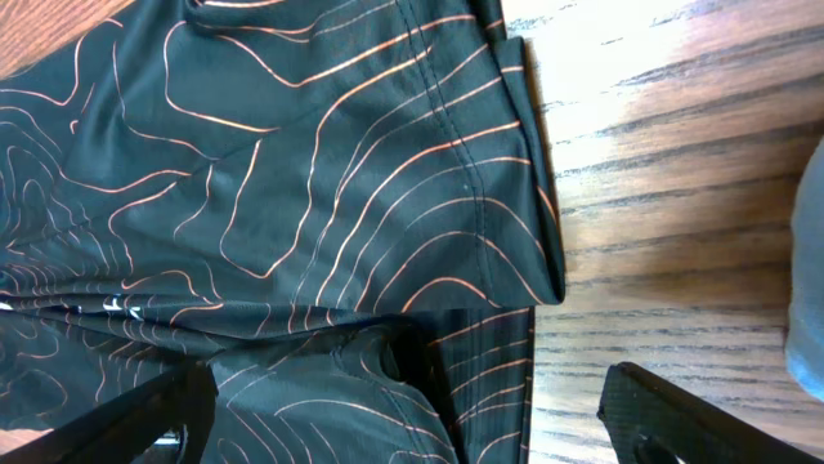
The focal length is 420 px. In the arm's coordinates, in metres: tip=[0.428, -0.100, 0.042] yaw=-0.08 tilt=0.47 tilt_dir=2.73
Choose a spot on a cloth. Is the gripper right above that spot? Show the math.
Cloth: pixel (805, 340)
Spot straight below the gripper: (463, 313)
Error right in the picture ≈ 0.076 m
Error up in the picture ≈ 0.013 m, after correcting for the viewing angle (in raw pixels, the point is below the landing spot)
Picture right, in the arm's axes = (cos(yaw), sin(yaw)) = (cos(-0.08), sin(-0.08)) = (0.997, -0.080)
Picture up, in the arm's axes = (-sin(yaw), cos(yaw)) = (0.080, 0.997)
Move = error right * picture right + error up * picture up = 0.076 * (0.997, -0.080) + 0.013 * (0.080, 0.997) = (0.077, 0.007) m
Goal = tip + move = (0.428, -0.100) + (0.077, 0.007) = (0.505, -0.093) m
Distance to move = sqrt(0.077^2 + 0.007^2) = 0.077 m
Lined up (within 0.02 m)? 0.077 >= 0.02, so no
